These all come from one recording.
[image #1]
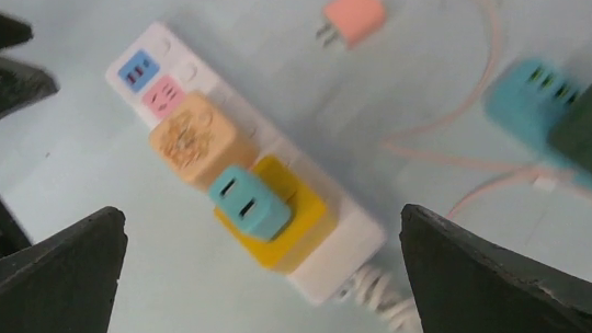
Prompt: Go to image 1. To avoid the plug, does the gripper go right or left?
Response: Right

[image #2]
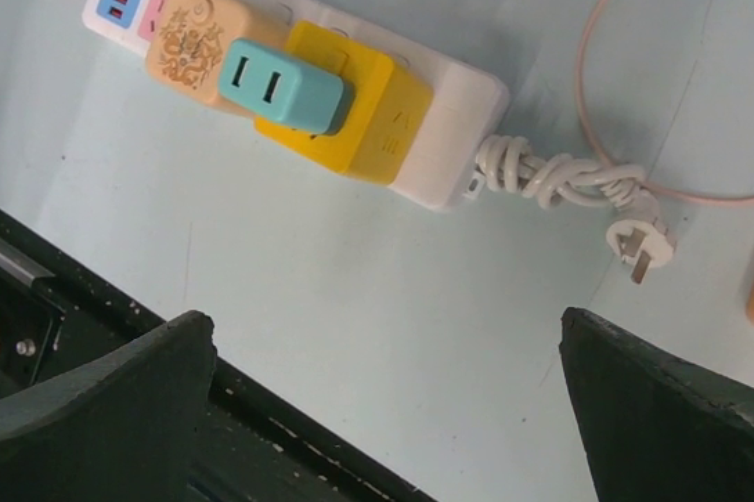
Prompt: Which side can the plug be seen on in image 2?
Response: Right

